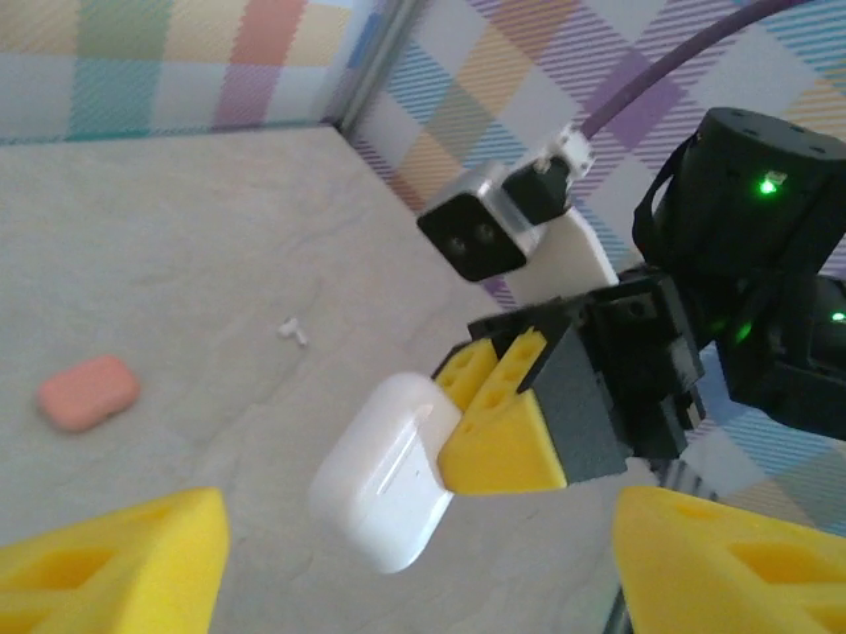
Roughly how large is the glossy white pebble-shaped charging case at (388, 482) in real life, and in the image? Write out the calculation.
Real size ≈ 5.4 cm
Edge pixels: (348, 540), (448, 397)
Apparent size = √((448 - 348)² + (540 - 397)²) = 174 px
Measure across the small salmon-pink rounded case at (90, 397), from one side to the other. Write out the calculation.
Real size ≈ 4.6 cm
Edge pixels: (73, 366), (103, 421)
Apparent size = √((103 - 73)² + (421 - 366)²) = 63 px
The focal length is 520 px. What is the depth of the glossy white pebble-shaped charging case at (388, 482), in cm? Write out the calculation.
Depth = focal length × real size / apparent size = 520 × 5.4 / 174 = 16.1 cm
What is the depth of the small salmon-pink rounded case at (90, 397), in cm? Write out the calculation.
Depth = focal length × real size / apparent size = 520 × 4.6 / 63 = 38.0 cm
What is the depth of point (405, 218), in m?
0.764
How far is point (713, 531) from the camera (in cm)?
7.3
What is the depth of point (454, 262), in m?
0.231
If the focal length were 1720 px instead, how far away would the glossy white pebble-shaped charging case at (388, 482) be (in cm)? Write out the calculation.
Depth = focal length × real size / apparent size = 1720 × 5.4 / 174 = 53.4 cm
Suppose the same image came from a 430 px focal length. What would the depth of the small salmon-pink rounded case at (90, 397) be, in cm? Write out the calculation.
Depth = focal length × real size / apparent size = 430 × 4.6 / 63 = 31.4 cm
